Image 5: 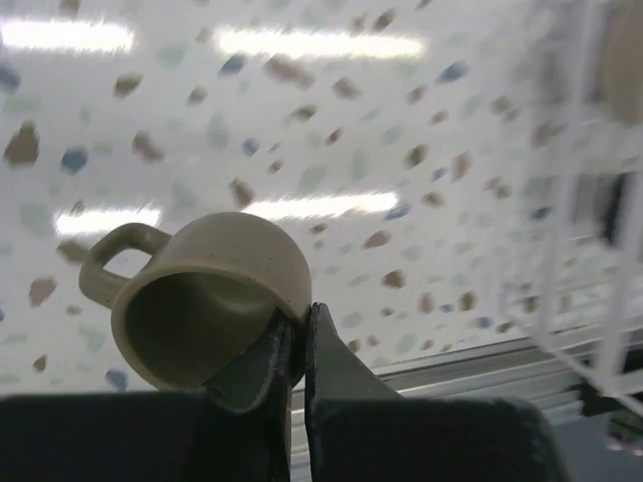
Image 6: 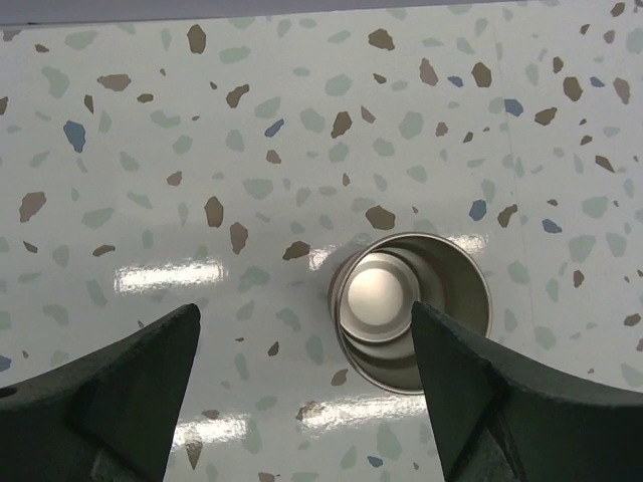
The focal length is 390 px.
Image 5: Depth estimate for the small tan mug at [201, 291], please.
Roughly 17 cm
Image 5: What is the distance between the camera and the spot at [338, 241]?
Roughly 29 cm
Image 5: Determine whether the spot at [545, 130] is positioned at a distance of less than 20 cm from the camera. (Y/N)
N
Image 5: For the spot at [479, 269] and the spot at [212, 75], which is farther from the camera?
The spot at [479, 269]
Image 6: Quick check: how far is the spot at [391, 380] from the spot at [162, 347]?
Roughly 13 cm
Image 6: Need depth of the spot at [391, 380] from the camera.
Roughly 20 cm
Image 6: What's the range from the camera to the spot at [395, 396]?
Roughly 27 cm
